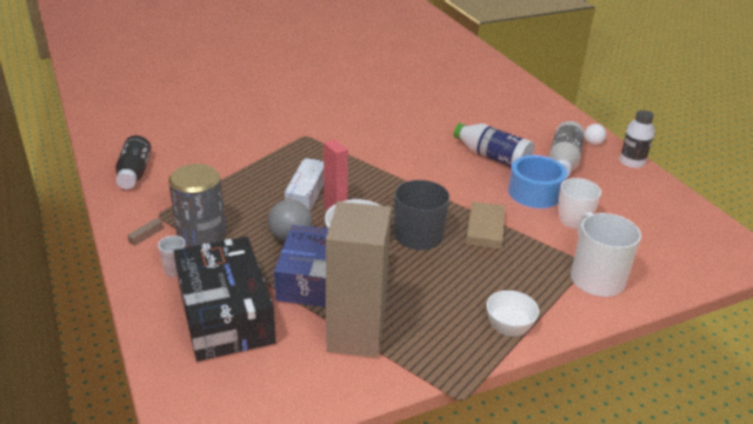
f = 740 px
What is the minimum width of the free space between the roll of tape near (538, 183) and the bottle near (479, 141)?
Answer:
~11 millimetres
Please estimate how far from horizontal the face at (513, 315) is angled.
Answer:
~1 deg
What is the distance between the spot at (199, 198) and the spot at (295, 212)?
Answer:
~140 millimetres
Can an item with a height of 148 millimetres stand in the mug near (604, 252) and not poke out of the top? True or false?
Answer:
false
